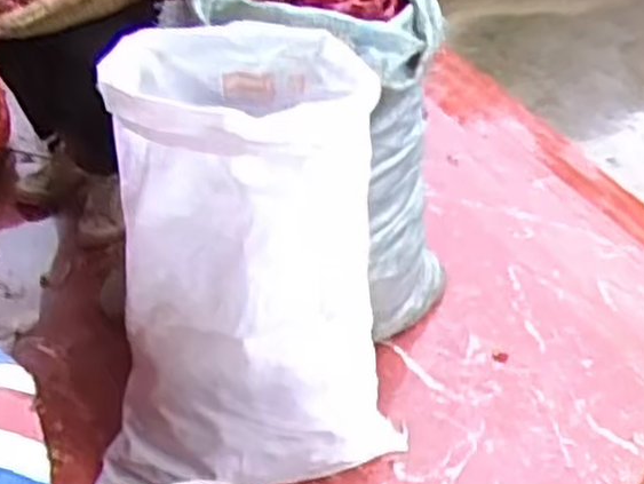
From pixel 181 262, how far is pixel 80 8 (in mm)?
492

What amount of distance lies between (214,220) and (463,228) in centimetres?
92.7

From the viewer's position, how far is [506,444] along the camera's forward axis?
1466mm

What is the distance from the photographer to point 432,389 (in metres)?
1.55

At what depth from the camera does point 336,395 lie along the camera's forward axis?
1.28 m

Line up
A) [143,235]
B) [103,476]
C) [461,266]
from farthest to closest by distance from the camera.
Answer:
[461,266] → [103,476] → [143,235]

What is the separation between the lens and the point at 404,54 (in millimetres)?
1305

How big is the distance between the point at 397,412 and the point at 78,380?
1.840 ft

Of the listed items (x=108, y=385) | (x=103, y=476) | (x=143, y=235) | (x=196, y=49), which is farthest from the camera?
(x=108, y=385)

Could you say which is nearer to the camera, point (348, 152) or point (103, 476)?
point (348, 152)

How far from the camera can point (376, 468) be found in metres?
1.41

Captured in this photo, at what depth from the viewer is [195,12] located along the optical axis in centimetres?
136.1

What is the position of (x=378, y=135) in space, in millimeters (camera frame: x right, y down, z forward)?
(85, -161, 1374)

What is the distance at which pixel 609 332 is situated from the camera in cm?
171.4

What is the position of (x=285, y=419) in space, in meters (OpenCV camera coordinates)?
(-0.050, 0.244, 1.242)

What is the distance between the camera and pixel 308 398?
1.23 m

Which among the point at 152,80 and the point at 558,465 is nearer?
the point at 152,80

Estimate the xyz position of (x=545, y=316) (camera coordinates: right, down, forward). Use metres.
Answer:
(0.430, 0.143, 1.729)

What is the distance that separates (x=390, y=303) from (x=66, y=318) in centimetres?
58.7

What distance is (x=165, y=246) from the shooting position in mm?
1130

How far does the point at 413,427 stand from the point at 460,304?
32.8 centimetres

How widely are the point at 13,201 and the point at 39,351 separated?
498 millimetres

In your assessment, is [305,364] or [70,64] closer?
[305,364]
